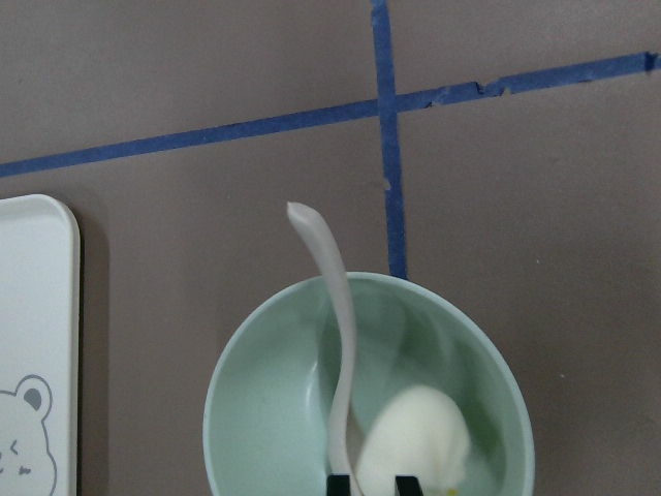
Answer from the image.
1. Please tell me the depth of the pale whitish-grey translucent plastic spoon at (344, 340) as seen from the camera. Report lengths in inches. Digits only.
9.1
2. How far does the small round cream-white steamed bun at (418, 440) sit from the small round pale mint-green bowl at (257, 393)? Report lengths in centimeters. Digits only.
7.8
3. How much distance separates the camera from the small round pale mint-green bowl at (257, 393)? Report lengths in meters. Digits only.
0.230
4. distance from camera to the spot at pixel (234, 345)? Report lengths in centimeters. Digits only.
21.3
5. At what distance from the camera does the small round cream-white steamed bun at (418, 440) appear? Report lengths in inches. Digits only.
8.4
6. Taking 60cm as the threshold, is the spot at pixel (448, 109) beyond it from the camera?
No.
